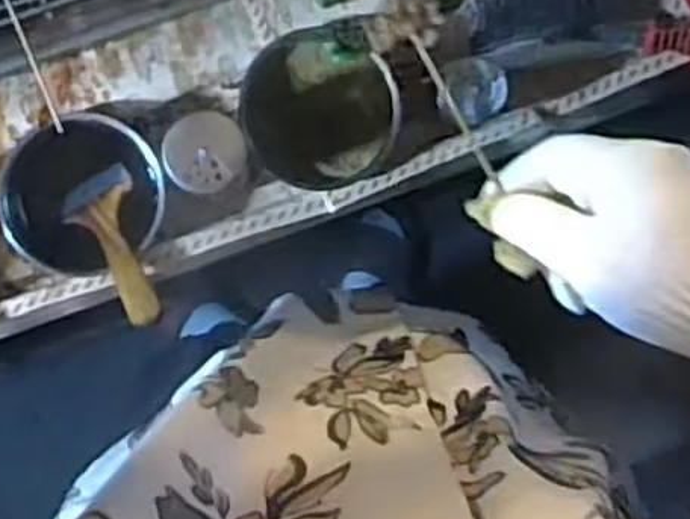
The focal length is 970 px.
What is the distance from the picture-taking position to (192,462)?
39.5 cm

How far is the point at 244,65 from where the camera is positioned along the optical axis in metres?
0.822

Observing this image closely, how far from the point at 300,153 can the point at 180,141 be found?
15.0 centimetres

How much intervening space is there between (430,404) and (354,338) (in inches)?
3.12

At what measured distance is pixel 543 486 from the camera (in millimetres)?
355

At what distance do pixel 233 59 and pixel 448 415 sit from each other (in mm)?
475

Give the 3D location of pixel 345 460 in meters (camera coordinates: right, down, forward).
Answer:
(0.000, 0.085, 0.412)

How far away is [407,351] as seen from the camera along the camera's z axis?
19.28 inches

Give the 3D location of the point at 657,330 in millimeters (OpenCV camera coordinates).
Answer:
(138, 31, 439)

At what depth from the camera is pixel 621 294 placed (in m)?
0.445

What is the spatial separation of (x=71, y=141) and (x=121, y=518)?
0.767 metres

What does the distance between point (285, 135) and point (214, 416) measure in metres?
0.435

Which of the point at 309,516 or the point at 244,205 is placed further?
the point at 244,205

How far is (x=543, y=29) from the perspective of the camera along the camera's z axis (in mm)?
877

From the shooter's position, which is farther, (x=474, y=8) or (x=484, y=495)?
(x=474, y=8)

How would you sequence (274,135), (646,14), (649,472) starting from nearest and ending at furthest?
(274,135), (646,14), (649,472)

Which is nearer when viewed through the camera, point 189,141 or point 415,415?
point 415,415

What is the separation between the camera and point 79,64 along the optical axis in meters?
0.815

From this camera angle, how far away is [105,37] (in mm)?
815

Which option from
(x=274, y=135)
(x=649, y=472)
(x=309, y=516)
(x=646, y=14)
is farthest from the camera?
(x=649, y=472)

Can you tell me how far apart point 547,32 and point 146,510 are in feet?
2.149

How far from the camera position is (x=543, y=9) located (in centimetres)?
86.5

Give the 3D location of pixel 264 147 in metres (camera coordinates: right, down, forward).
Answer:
(-0.069, -0.095, 0.817)
